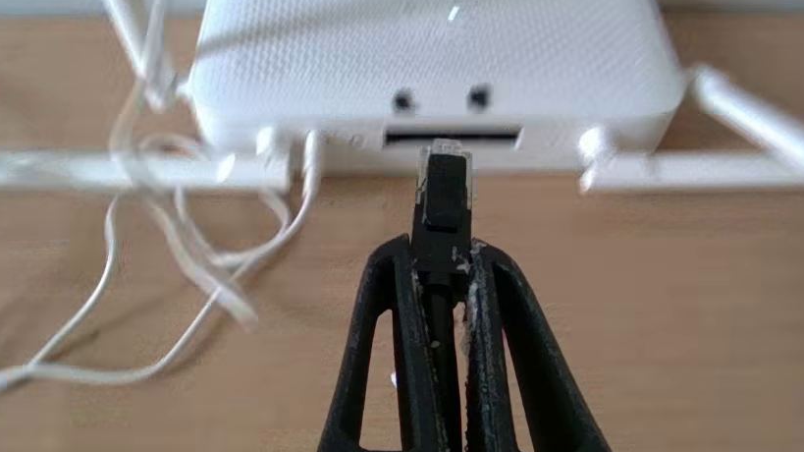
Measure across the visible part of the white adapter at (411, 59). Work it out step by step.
Actual size ≈ 19.8 cm
Endpoints: (196, 58), (677, 62)
Apparent size = sqrt((677 - 196)^2 + (62 - 58)^2) = 481 px
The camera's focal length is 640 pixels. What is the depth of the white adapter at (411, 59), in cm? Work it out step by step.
Depth = focal length * actual size / apparent size = 640 * 19.8 / 481 = 26.3 cm
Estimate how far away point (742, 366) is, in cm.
24.7
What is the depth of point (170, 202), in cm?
26.4
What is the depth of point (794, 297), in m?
0.261
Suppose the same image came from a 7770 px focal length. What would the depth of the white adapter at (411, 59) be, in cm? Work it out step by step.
Depth = focal length * actual size / apparent size = 7770 * 19.8 / 481 = 319.8 cm
